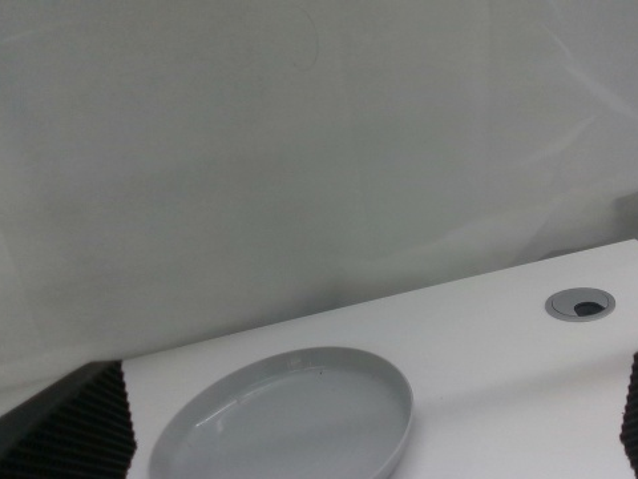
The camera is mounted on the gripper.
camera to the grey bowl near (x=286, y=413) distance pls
0.464 metres
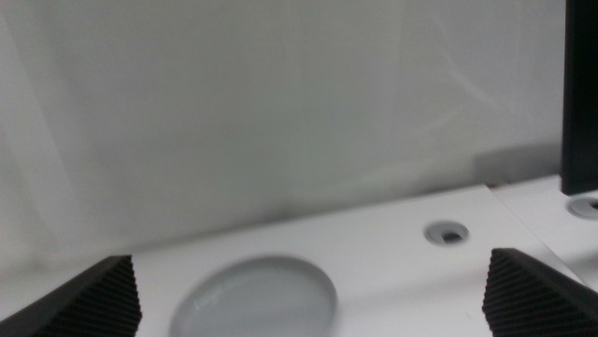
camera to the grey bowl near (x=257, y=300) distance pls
0.493 metres
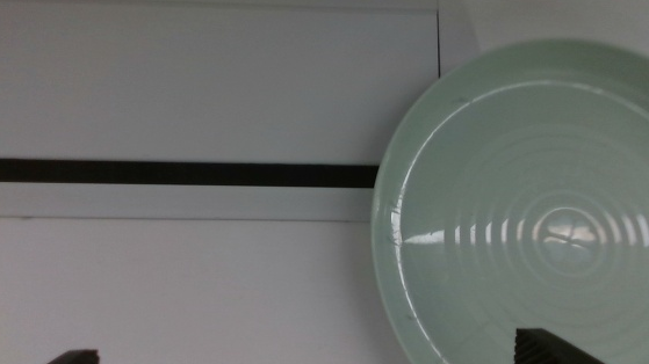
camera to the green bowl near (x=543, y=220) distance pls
0.250 metres
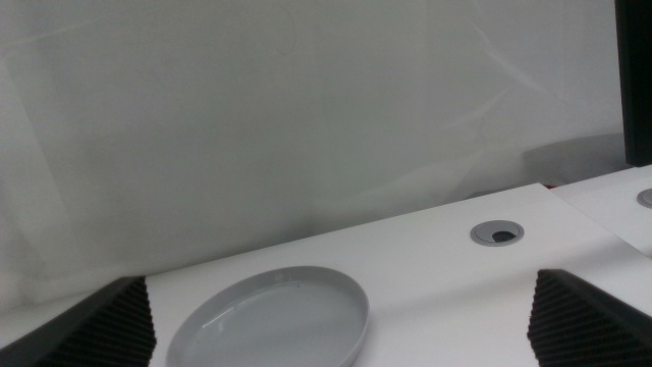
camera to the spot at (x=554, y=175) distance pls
0.679 metres
